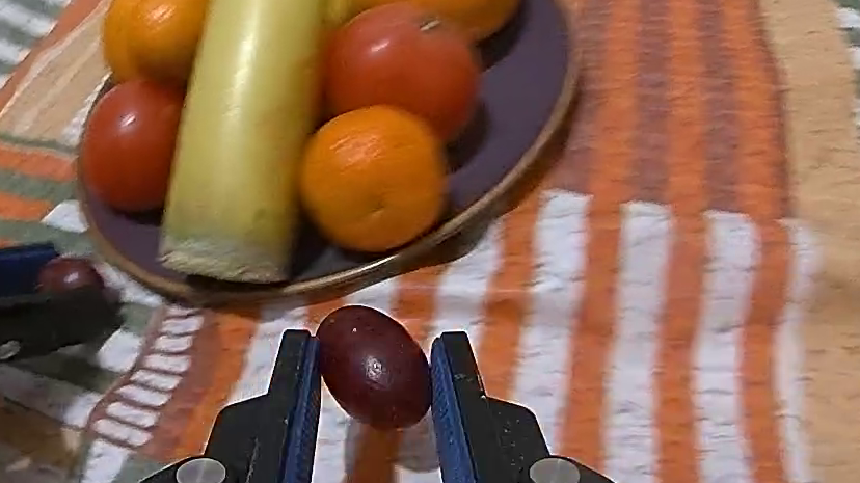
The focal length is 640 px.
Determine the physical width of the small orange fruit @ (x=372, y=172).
3.8 centimetres

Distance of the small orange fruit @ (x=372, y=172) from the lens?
15.7 centimetres

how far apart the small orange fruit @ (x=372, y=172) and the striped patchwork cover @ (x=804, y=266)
11.7 centimetres

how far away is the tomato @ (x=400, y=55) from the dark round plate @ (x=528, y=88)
5.0 centimetres

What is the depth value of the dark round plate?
20.2 centimetres

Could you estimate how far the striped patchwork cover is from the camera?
14.0 centimetres

